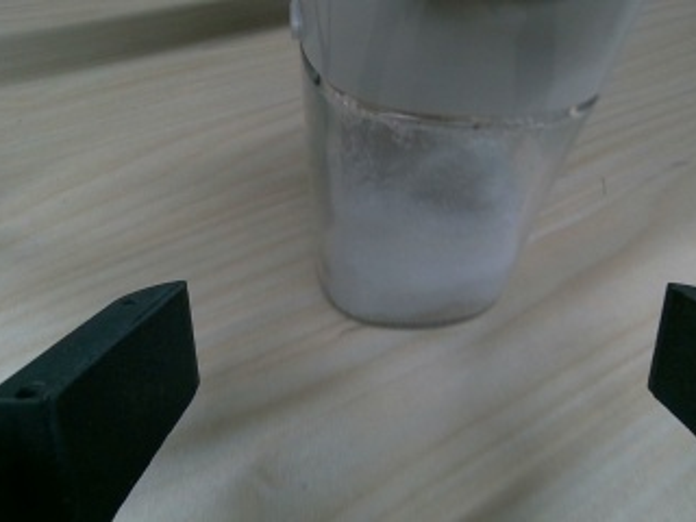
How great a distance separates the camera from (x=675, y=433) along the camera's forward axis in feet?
0.474

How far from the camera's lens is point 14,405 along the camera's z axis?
5.7 centimetres

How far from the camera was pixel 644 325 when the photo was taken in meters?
0.168

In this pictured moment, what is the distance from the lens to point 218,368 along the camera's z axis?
0.161m

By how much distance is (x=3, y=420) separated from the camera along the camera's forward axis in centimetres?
5.8

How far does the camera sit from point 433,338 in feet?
0.543

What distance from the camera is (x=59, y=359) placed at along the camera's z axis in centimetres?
6.6

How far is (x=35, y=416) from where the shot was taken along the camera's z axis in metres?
0.058

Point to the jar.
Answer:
(429,205)
